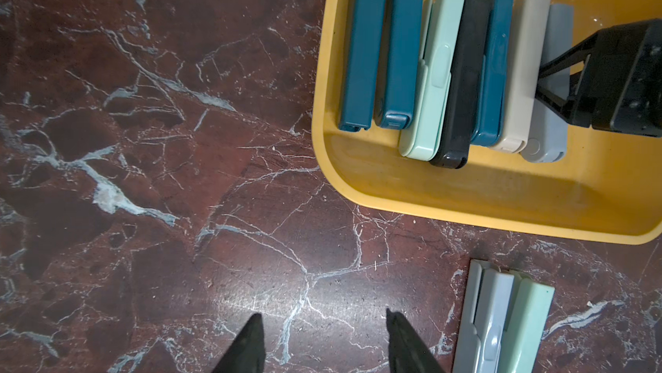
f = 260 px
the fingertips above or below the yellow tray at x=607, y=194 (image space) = below
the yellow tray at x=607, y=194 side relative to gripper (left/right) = right
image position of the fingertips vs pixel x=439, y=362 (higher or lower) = higher
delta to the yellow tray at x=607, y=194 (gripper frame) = right by 31.0 cm, then down by 6.1 cm, then forward by 18.6 cm
